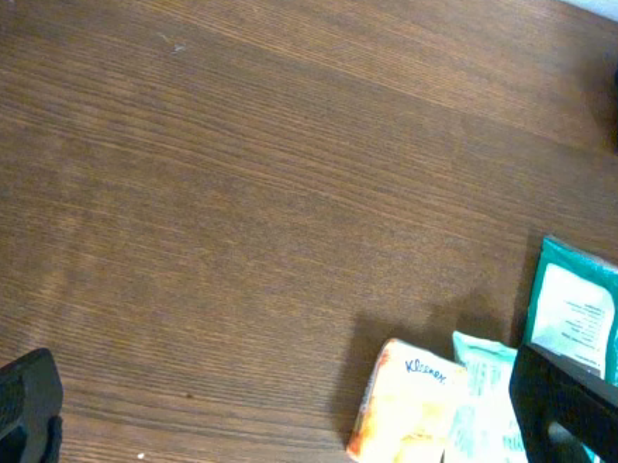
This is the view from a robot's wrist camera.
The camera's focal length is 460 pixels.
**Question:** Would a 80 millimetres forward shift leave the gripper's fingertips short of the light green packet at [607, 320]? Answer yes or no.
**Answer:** yes

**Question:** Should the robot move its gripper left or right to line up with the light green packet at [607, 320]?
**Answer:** right

